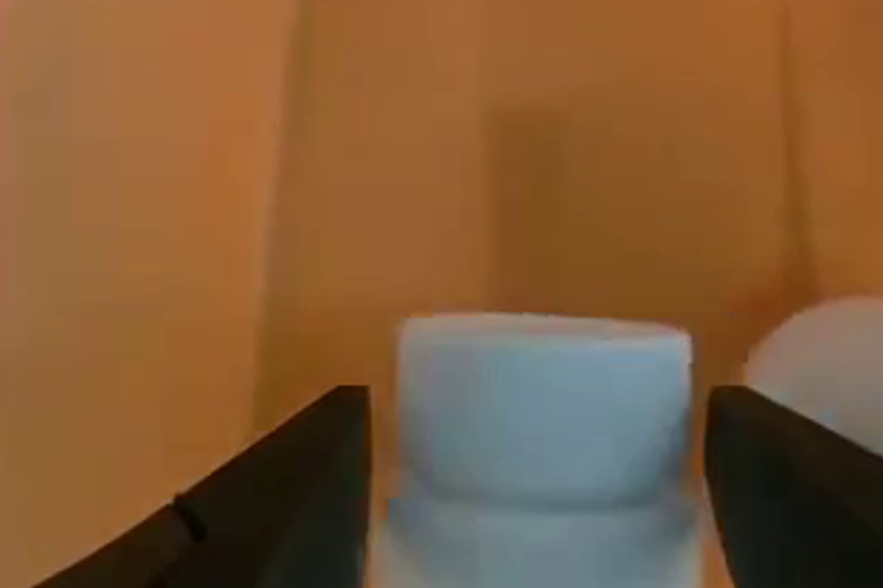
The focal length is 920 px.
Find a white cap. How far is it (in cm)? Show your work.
Position in the image: (544, 398)
Endpoints: (400, 404), (687, 418)
Apparent span = √((687 - 400)² + (418 - 404)²) = 287 px
Physical span ≈ 3.3 cm
Distance from the camera = focal length · physical span / apparent span = 920 · 3.3 / 287 = 10.6 cm
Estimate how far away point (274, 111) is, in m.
0.14
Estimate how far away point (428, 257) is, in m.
0.14
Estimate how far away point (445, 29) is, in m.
0.14
